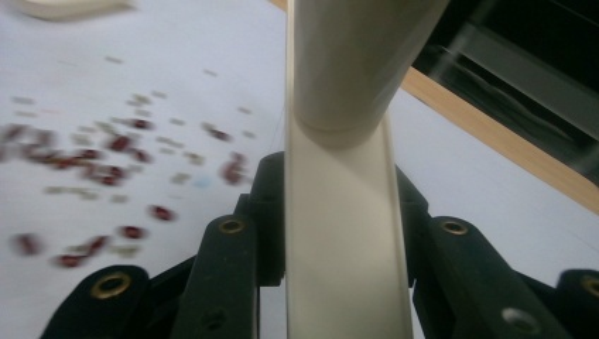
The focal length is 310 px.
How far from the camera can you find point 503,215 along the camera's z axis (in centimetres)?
30.0

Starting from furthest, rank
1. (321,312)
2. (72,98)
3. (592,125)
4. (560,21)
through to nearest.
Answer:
(592,125)
(560,21)
(72,98)
(321,312)

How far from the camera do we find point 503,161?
0.350 meters

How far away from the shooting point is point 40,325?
0.167m

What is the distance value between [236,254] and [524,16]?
1.668 meters

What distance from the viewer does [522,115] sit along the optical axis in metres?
1.511

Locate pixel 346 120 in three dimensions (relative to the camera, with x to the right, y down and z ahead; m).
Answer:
(0.013, -0.013, 0.083)

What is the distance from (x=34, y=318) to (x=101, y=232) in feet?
0.179

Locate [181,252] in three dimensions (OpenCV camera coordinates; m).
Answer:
(-0.079, 0.056, 0.207)

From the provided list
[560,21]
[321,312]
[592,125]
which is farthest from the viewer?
[592,125]

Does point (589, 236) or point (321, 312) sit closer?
point (321, 312)

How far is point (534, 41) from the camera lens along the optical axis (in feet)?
4.260

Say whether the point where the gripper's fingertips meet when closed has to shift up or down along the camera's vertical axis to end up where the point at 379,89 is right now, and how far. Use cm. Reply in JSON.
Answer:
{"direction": "up", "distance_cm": 2.5}

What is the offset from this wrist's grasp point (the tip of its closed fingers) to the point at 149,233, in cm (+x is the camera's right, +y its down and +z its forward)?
(-11.1, 3.8, 9.6)

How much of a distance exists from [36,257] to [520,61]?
1.745 m

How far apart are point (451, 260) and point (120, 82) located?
0.312m

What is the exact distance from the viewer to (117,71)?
0.951 feet

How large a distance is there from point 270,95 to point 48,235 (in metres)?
0.216

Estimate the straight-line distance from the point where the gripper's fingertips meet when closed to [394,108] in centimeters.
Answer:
27.7

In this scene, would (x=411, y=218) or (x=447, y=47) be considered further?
(x=447, y=47)

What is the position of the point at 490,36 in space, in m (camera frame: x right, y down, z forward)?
(0.865, -0.601, 1.374)

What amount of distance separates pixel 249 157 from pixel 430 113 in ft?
0.764

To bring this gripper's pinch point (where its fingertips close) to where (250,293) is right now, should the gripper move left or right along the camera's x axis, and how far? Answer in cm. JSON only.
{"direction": "left", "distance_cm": 1.7}

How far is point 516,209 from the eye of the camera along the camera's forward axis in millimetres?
309

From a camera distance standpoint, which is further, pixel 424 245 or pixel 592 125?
pixel 592 125

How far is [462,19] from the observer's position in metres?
1.404

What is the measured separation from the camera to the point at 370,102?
0.251 feet
